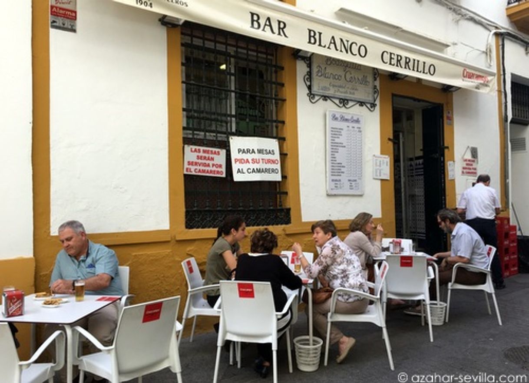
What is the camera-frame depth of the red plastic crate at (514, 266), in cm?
778.5
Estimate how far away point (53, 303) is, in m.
3.089
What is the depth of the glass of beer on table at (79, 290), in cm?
314.3
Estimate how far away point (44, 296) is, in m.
3.191
